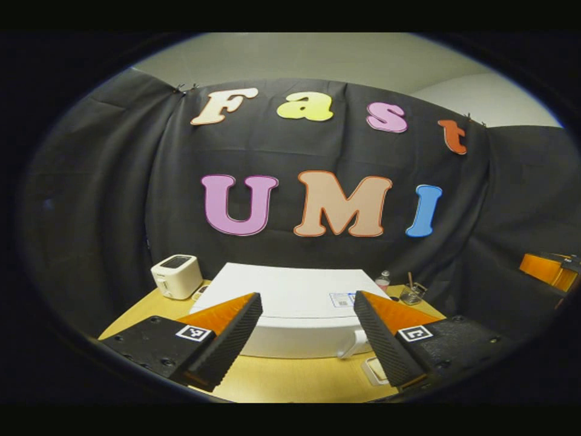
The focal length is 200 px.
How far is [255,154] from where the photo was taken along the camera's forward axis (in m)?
0.645

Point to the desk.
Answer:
(282, 378)

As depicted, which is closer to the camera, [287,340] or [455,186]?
[287,340]

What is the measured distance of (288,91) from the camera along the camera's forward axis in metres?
0.598

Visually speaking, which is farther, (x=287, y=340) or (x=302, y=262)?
(x=302, y=262)

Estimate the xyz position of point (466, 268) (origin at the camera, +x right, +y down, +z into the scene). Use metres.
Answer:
(0.729, 0.240, 0.526)

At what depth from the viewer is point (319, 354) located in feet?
1.033

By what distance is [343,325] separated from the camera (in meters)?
0.290

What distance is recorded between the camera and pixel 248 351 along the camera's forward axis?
0.314 metres

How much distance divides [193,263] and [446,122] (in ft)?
4.045

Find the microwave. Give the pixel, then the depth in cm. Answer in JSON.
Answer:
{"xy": [295, 315], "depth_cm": 32.6}

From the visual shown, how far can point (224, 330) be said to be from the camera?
3.48 inches

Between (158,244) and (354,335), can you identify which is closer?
(354,335)

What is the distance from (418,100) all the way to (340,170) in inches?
22.28

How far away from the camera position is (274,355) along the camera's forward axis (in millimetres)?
317

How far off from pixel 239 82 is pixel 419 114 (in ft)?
2.562

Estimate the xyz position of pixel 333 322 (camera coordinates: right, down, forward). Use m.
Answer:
(0.075, 0.217, 0.299)

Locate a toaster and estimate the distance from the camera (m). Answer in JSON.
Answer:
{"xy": [176, 275], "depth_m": 0.543}

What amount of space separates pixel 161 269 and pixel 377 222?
765 mm

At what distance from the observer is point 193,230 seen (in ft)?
2.297
